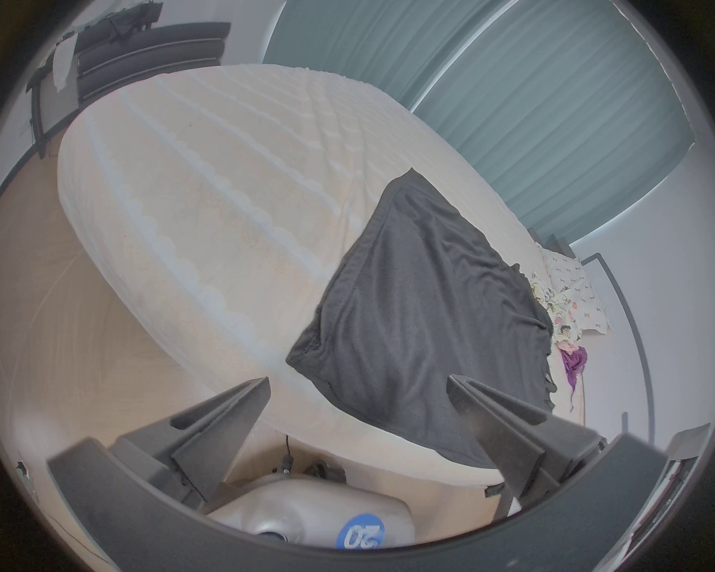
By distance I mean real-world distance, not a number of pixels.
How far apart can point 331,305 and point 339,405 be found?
0.073m

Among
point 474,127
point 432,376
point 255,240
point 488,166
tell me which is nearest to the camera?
point 255,240

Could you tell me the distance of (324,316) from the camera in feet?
0.461

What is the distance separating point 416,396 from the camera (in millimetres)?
148

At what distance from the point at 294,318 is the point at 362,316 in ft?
0.174

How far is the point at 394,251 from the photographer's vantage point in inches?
8.22

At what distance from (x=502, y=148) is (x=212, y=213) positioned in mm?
1792

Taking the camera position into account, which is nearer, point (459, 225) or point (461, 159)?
point (459, 225)

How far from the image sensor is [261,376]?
0.114m

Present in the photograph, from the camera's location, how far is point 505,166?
1113mm

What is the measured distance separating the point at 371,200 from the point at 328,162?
8.0 cm

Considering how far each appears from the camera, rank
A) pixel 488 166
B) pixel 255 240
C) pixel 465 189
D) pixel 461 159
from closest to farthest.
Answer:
pixel 255 240, pixel 465 189, pixel 461 159, pixel 488 166

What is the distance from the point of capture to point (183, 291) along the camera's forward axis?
0.348 ft

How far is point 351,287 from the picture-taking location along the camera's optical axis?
165 millimetres

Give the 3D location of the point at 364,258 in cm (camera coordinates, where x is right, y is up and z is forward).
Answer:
(0.8, 2.7, 18.7)

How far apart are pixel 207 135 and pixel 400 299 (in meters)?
0.297

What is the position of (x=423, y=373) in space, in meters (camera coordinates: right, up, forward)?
(0.061, -0.079, 0.161)

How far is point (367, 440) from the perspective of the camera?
12.5 cm

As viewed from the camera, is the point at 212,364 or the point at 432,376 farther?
the point at 432,376

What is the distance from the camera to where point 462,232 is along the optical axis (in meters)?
0.328

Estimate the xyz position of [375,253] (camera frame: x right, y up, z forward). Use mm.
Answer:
(19, 33, 195)

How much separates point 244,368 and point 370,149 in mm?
388
